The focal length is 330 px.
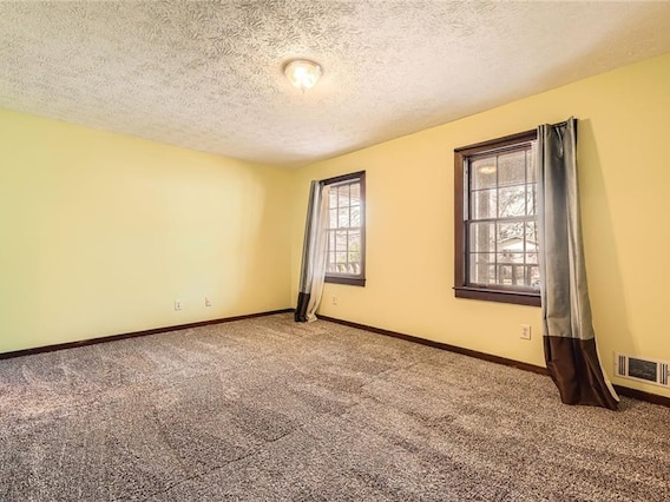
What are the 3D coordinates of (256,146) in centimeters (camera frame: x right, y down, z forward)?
(-101, -133, 420)

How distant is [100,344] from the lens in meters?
3.56

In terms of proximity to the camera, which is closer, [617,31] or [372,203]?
[617,31]

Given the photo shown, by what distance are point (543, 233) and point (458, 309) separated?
3.63 feet

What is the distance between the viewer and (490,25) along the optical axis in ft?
6.29

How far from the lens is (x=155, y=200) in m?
4.03

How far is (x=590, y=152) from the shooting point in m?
2.55

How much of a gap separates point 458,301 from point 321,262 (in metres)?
2.07

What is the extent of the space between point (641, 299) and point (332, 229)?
3.47 meters

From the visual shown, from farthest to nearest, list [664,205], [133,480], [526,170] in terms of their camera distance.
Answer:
[526,170], [664,205], [133,480]

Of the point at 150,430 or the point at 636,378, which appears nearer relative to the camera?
the point at 150,430

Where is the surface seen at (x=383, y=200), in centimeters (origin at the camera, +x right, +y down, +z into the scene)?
(60, -62, 407)

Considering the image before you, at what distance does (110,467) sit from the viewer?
1.57 m

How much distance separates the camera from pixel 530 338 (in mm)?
2860

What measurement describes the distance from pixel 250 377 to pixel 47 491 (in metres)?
1.41

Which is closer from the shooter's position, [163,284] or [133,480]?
[133,480]

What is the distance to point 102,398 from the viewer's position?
2286 millimetres

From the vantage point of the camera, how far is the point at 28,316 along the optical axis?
3200 millimetres

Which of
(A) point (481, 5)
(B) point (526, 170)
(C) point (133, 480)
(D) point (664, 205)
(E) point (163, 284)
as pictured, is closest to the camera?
(C) point (133, 480)

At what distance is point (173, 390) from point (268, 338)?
1.47m

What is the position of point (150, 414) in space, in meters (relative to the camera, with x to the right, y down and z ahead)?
(-1.18, 1.04, 2.09)

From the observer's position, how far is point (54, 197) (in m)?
3.34

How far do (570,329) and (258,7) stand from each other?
2949 mm
